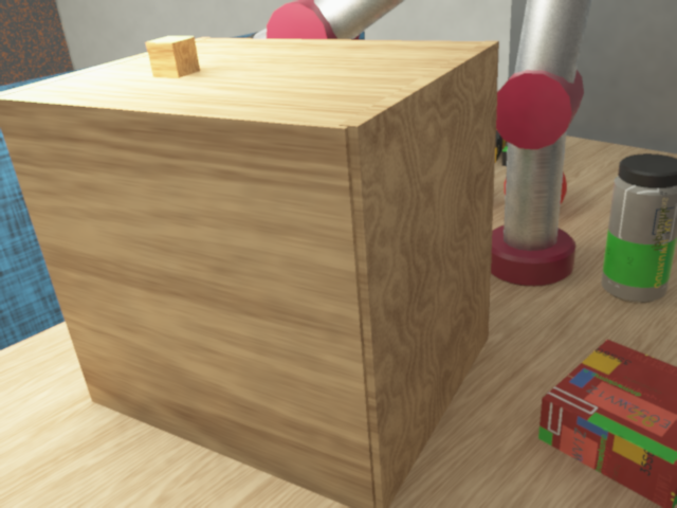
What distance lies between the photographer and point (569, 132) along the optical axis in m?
1.169

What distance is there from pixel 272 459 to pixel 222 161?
0.766 feet

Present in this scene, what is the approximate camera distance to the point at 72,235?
1.548ft

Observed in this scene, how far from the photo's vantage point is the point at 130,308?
1.562 ft

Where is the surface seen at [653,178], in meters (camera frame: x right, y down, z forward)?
(0.289, -0.069, 0.580)

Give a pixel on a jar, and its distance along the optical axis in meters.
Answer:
[641,229], 0.603 meters

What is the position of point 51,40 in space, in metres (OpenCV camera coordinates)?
(-0.814, -0.604, 1.791)

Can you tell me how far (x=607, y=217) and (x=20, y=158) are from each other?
687 mm

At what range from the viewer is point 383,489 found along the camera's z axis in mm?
430

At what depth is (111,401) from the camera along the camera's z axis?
556mm

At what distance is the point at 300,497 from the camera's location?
18.07 inches

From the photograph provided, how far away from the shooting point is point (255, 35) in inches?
28.69

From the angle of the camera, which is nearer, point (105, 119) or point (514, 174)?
point (105, 119)

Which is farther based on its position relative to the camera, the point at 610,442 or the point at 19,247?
the point at 19,247

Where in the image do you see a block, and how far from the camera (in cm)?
[174,56], 44.8 cm

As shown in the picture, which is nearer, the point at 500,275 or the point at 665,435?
the point at 665,435

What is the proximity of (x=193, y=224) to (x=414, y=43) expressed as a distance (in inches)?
9.33

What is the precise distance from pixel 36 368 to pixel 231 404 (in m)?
0.273

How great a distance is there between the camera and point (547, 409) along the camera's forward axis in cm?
47.2
